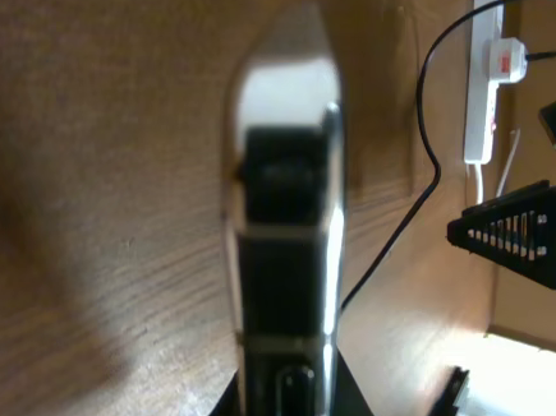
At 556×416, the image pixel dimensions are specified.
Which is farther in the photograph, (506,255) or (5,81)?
(506,255)

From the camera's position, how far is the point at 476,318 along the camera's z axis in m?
0.736

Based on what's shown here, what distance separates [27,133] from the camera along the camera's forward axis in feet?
0.404

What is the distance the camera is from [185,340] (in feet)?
0.590

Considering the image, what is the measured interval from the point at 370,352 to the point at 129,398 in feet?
0.769

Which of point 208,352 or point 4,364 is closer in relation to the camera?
point 4,364

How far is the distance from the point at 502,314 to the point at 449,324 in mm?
428

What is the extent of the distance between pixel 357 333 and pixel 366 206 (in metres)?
0.101

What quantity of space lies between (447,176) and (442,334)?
222 mm

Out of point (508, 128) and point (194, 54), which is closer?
point (194, 54)

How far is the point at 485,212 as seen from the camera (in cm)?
28.6

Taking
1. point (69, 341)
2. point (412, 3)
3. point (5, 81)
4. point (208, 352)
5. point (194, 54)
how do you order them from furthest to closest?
1. point (412, 3)
2. point (208, 352)
3. point (194, 54)
4. point (69, 341)
5. point (5, 81)

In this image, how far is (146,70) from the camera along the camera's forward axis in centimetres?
15.2

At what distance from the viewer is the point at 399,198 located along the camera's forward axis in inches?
14.23

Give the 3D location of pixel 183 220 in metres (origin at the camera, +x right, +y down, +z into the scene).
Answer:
(-0.038, 0.005, 0.172)

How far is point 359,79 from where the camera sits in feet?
0.918

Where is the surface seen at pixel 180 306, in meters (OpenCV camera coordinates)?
(-0.040, 0.041, 0.175)

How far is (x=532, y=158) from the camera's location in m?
0.779

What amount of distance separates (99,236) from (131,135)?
3.7 centimetres

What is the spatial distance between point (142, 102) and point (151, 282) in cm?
6.7

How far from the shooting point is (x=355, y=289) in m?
0.309

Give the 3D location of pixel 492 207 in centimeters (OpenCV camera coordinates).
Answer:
(15.1, 0.0, 28.3)

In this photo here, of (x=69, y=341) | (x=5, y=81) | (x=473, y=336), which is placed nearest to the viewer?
(x=5, y=81)
